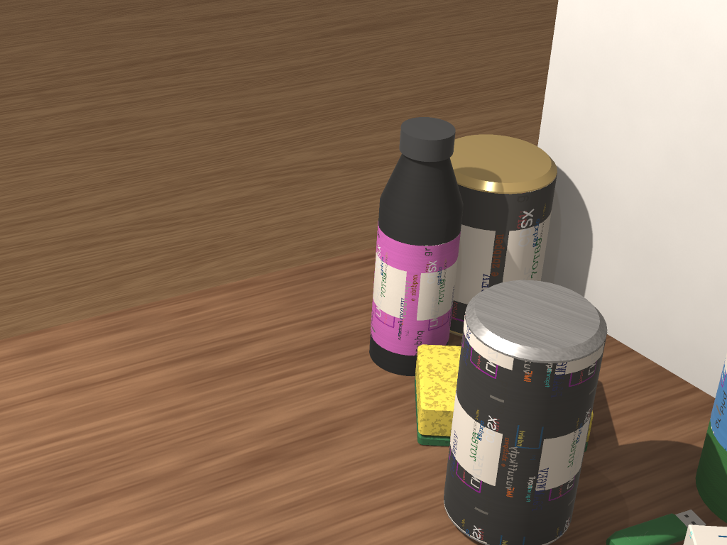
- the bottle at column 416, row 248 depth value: 26.8 inches
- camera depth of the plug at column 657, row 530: 24.1 inches
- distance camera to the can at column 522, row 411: 21.9 inches
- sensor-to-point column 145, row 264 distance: 84.0 inches
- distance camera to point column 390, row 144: 102.5 inches
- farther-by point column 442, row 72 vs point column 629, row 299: 87.1 inches
